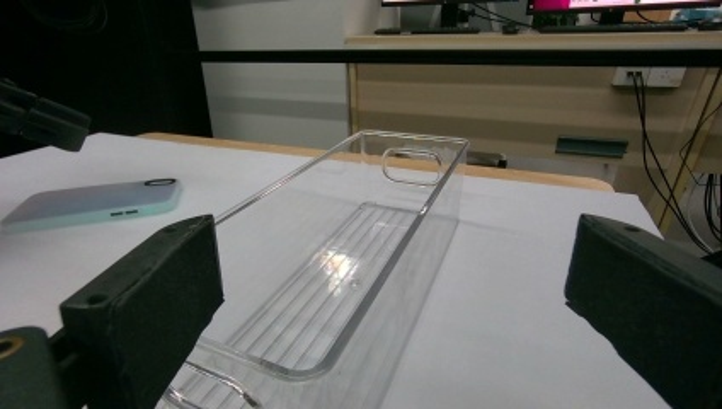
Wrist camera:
viewer distance to the spot at pixel [387, 224] = 0.329 m
3D distance between the spot at pixel [46, 161] and the spot at pixel [506, 220] = 0.612 m
the spot at pixel [351, 36] depth value = 1.422 m
the spot at pixel [659, 137] observed depth = 1.176 m
the spot at pixel [567, 326] distance from viewpoint = 0.213 m
the spot at pixel [293, 355] observed depth = 0.198 m
farther object (the spot at pixel [506, 220] | the spot at pixel [46, 161]) = The spot at pixel [46, 161]
straight-line distance the spot at pixel [659, 137] to the spot at pixel [387, 224] = 1.284 m
